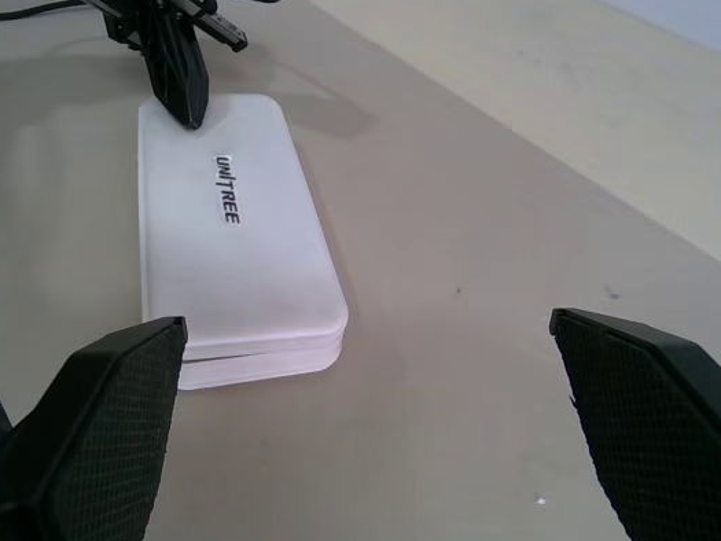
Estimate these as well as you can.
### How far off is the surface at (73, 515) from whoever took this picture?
It's 0.06 meters away.

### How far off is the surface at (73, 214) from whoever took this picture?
It's 0.28 meters away.

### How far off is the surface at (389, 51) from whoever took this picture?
It's 0.50 meters away.

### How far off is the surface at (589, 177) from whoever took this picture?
It's 0.43 meters away.

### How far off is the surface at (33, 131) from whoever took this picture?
It's 0.32 meters away.

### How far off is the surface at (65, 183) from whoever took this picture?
It's 0.30 meters away.

